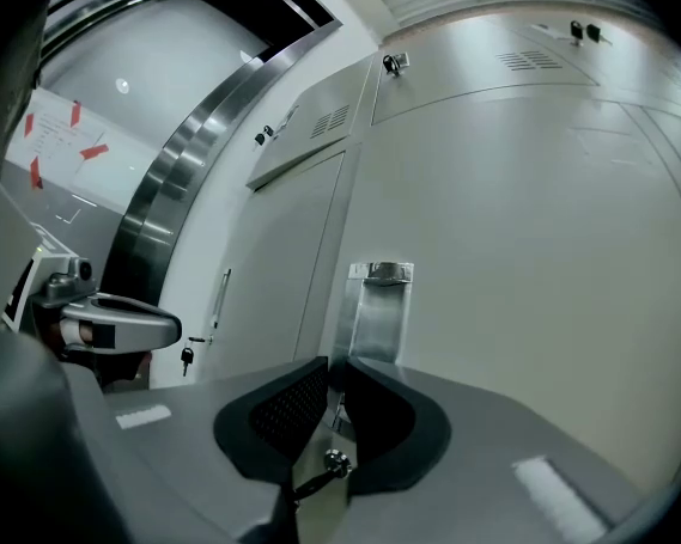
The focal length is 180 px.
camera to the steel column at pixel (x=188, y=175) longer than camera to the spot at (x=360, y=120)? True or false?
true
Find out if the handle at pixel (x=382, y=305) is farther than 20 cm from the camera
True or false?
false
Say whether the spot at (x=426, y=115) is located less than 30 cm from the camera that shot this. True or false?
true
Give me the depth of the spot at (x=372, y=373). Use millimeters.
Maybe 81 mm.
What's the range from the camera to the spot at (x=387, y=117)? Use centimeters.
The depth is 16.3 cm.
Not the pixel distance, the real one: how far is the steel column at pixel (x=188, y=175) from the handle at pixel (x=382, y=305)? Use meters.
About 0.453 m, straight-line.
